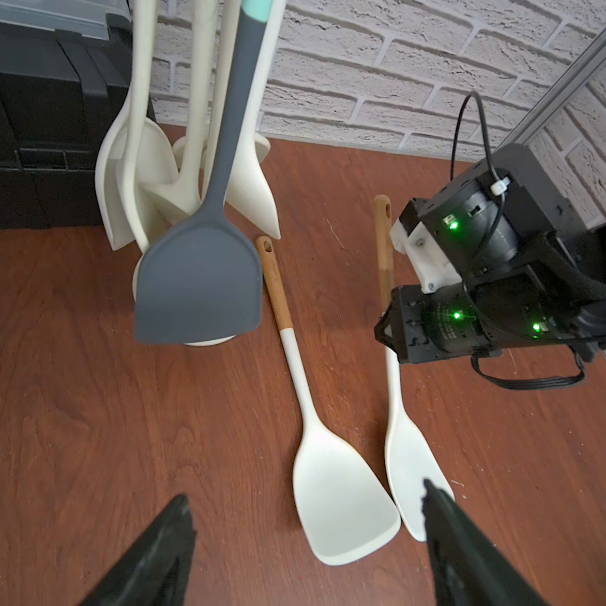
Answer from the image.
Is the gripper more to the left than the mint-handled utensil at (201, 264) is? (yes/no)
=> no
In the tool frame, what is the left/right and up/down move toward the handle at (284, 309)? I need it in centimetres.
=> 3.4 cm to the left, 10.6 cm down
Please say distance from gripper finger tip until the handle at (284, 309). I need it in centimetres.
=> 32.8 cm
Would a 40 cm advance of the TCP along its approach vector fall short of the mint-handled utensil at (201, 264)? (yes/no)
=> no
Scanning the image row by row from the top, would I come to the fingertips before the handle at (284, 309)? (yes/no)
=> no
